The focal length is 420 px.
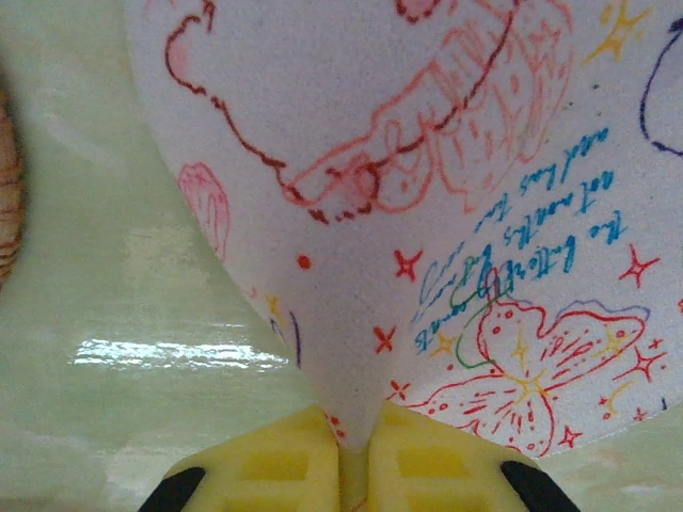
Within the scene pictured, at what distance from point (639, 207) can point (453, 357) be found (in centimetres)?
5.2

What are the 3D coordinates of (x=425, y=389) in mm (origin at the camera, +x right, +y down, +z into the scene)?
(19, 32, 100)

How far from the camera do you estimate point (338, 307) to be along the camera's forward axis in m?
0.068

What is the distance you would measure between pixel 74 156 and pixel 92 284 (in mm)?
28

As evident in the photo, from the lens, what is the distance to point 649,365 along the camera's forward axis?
10.6cm

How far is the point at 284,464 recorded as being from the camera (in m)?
0.069

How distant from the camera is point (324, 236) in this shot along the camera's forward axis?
0.064m

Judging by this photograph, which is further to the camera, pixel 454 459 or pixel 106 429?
pixel 106 429

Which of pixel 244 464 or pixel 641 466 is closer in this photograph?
pixel 244 464

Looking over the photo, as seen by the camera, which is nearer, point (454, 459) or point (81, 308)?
point (454, 459)

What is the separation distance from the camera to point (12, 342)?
0.306 ft

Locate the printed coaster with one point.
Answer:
(427, 160)

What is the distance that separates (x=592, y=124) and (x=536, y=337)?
1.91 inches

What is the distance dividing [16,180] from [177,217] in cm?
2.9

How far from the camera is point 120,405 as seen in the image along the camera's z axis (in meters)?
0.103

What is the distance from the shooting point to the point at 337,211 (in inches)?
2.45

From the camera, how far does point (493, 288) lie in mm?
93

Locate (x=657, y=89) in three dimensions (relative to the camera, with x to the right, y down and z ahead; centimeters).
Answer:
(6.0, -3.2, 7.9)
